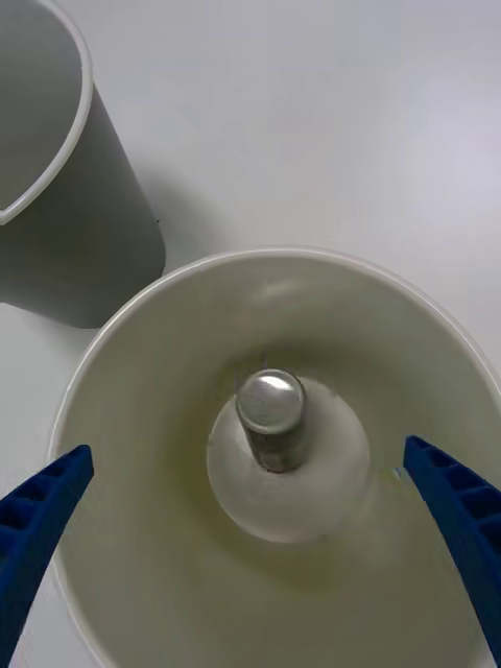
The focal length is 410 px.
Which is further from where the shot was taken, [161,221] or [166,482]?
[161,221]

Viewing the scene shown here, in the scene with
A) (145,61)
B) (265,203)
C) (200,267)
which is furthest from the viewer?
(145,61)

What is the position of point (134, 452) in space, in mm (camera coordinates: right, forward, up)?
(-67, 245, -69)

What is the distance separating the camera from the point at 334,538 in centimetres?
32.0

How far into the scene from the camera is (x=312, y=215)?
0.446m

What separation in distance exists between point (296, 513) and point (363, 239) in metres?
0.278

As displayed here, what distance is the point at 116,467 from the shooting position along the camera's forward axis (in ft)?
0.752

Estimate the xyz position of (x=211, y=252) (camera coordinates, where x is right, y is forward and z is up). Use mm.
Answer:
(-38, 451, 93)

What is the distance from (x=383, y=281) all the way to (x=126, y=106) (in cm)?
47.4

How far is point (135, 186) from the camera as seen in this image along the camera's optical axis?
35.1 centimetres

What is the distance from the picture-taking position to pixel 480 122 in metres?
0.452

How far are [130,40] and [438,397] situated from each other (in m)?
0.604

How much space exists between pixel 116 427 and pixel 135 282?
20.1cm

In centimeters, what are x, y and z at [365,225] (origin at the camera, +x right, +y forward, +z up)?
(12.7, 43.5, 11.8)

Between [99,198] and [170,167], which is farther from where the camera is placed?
[170,167]

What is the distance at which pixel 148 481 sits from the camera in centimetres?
25.7

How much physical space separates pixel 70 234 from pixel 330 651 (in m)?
0.290

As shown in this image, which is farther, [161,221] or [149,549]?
[161,221]

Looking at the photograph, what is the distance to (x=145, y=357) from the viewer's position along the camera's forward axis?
0.766ft

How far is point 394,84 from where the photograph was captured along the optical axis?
48.0 centimetres

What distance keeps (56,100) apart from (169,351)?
0.240 meters

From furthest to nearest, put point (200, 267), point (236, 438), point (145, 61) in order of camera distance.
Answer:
1. point (145, 61)
2. point (236, 438)
3. point (200, 267)

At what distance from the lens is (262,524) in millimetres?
346
